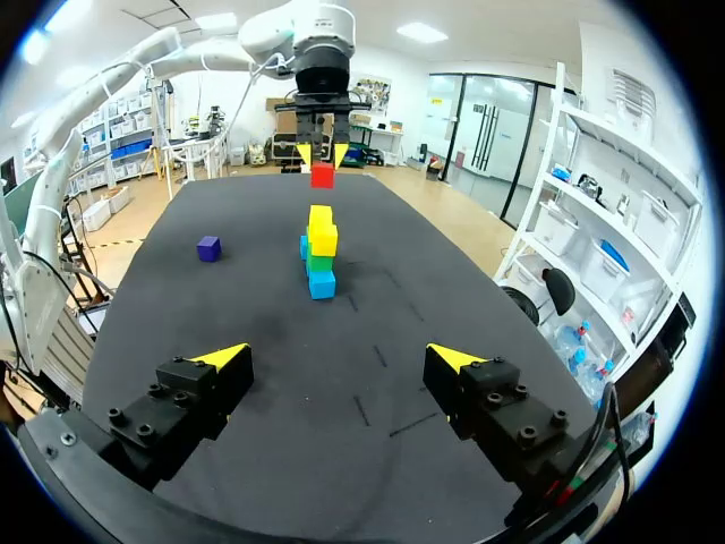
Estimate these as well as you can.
(1) The spot at (249, 150) vs the spot at (453, 333), which is nearer the lens?
Solution: Looks like the spot at (453, 333).
(2) Can you measure the spot at (341, 337) to the spot at (453, 333) in centimeters?
Solution: Roughly 15.2 centimeters in a straight line.
(3) How far away does the spot at (420, 326) sit from the point where this was shot in centimeters?
Solution: Around 30.0 centimeters.
